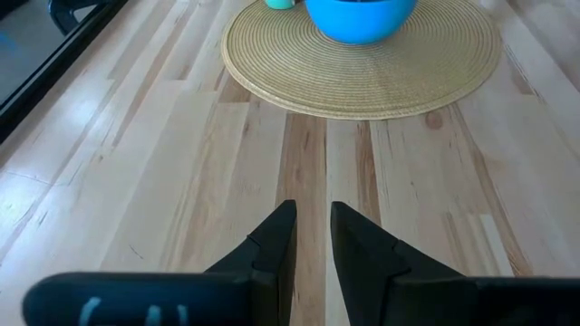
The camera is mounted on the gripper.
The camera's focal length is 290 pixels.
Operator: I'd like the distance from the camera to the spot at (168, 155).
Robot: Approximately 299mm
Operator: Is the spot at (409, 169) nearer the camera than the spot at (215, 140), or is it the reverse?
Robot: The spot at (409, 169)
Operator: Estimate how far from the lens the spot at (222, 198) is.
Robot: Approximately 263mm
Operator: How far apart, point to point, are the spot at (17, 273) and the spot at (215, 140)?
Robot: Approximately 195mm
Operator: 610mm — is the spot at (489, 186) closer than that to the camera? True or false?
Robot: True
Operator: If I'm looking through this camera, how far away is the spot at (17, 273)?
Robot: Approximately 235mm
Operator: From where this photo was taken, how far away is the spot at (376, 220)?
Robot: Approximately 238mm
Operator: Length of the straight line joining the spot at (489, 186) and the spot at (168, 155)?
Robot: Approximately 301mm
